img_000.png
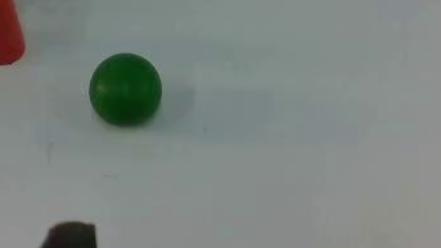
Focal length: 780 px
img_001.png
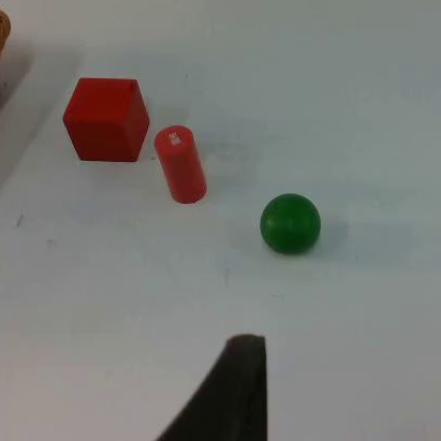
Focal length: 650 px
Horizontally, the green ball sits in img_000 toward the left.
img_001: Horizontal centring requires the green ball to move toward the left.
